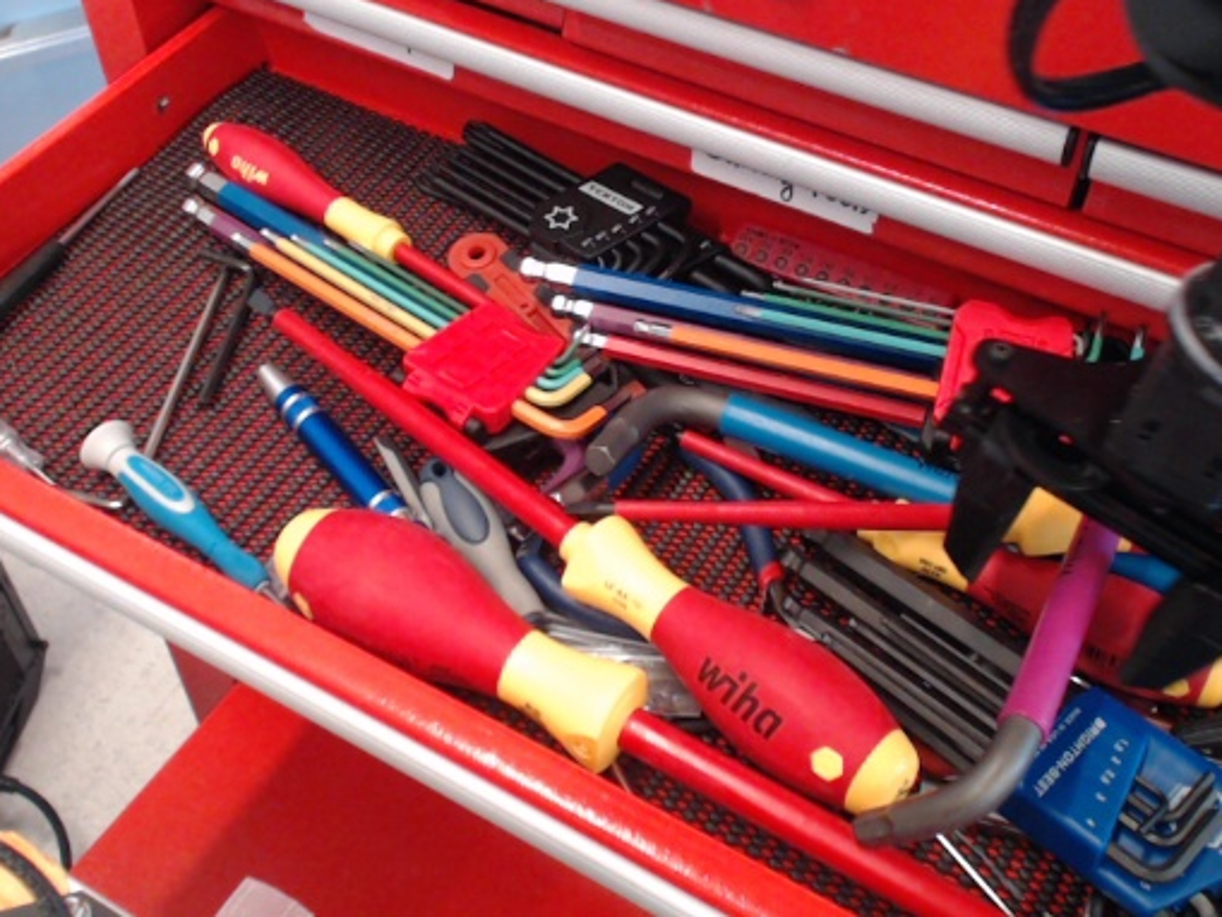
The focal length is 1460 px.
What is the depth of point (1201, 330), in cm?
30.8
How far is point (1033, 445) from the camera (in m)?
0.357
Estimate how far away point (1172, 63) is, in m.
0.218
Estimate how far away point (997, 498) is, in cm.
36.2
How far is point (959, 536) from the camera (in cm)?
37.9
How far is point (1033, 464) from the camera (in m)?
0.358
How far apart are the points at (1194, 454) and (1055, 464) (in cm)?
4.0
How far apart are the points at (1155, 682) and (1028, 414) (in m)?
0.080
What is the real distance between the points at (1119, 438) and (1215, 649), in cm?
6.2
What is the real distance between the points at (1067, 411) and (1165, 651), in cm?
7.0
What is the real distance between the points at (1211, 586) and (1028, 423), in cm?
5.7
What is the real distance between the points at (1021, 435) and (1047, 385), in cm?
1.5
